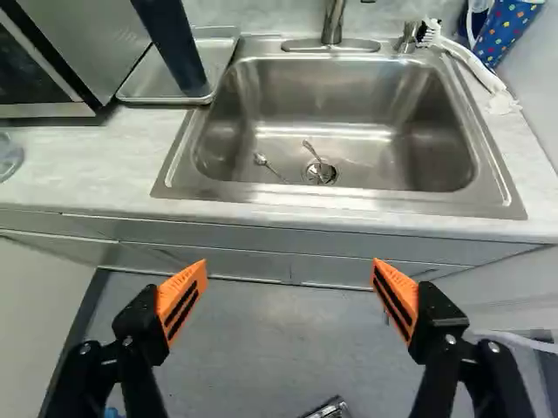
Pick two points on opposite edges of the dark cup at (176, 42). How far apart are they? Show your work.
Physical size ≈ 7.7 cm
Endpoints: (159, 52), (192, 34)
Apparent size = √((192 - 159)² + (52 - 34)²) = 38 px
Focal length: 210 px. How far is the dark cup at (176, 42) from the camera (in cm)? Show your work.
Distance from the camera = focal length × physical size / apparent size = 210 × 7.7 / 38 = 42.6 cm
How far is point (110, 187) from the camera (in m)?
0.384
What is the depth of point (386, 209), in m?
0.338
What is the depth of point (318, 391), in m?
0.944
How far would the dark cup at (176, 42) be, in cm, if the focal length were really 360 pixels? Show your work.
Distance from the camera = focal length × physical size / apparent size = 360 × 7.7 / 38 = 72.9 cm
